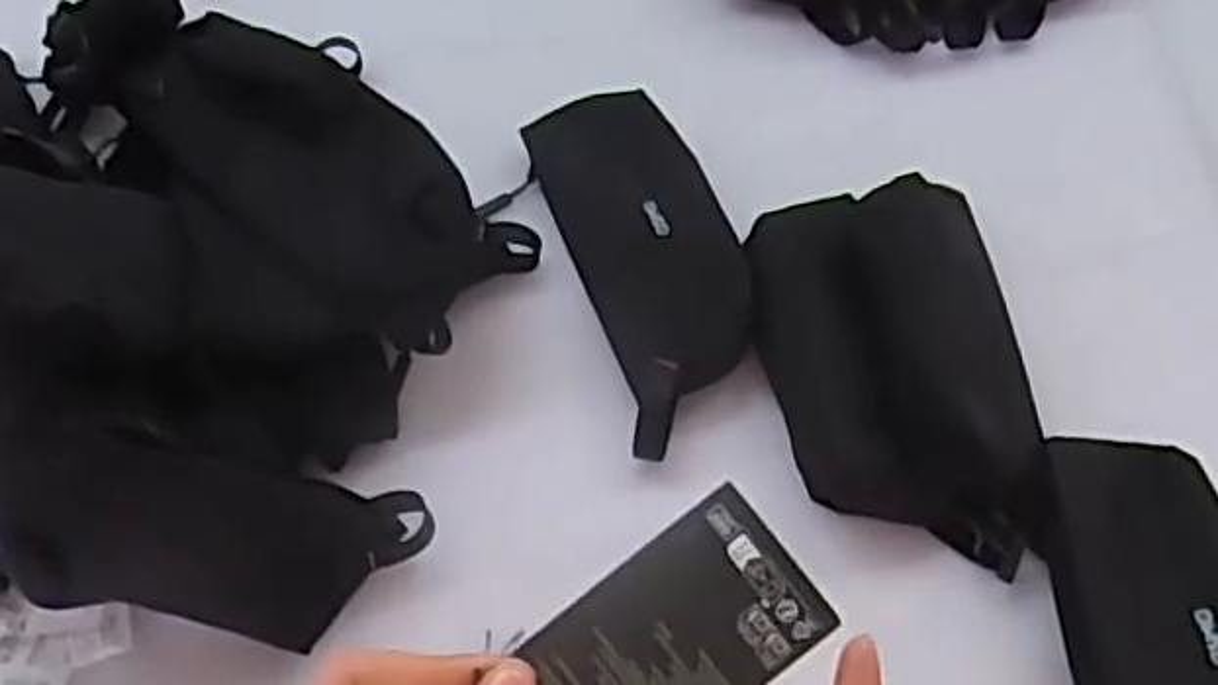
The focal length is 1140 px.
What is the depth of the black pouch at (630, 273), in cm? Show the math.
Edge pixels: (544, 115), (663, 456)
Physical span: about 20.5 cm
Apparent span = sqrt((663 - 544)^2 + (456 - 115)^2) = 361 px
Distance = focal length * physical span / apparent span = 1140 * 20.5 / 361 = 64.7 cm
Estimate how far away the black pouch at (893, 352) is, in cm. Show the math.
Edge pixels: (890, 181), (1006, 582)
Physical span: about 21.9 cm
Apparent span = sqrt((1006 - 890)^2 + (582 - 181)^2) = 417 px
Distance = focal length * physical span / apparent span = 1140 * 21.9 / 417 = 59.9 cm
